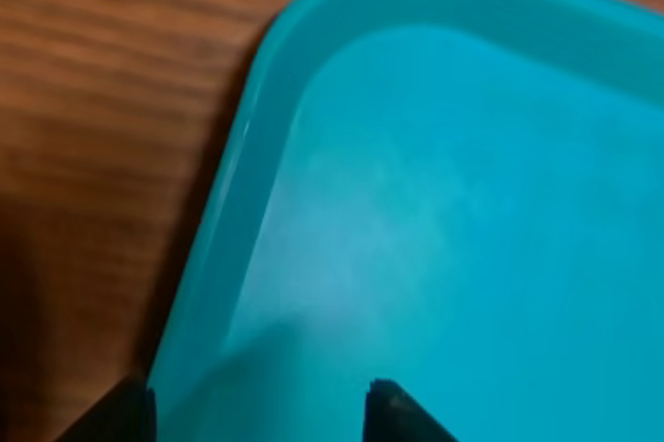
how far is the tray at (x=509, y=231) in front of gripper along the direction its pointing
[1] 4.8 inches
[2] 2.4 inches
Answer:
[2]
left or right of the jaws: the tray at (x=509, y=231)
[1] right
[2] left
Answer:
[1]
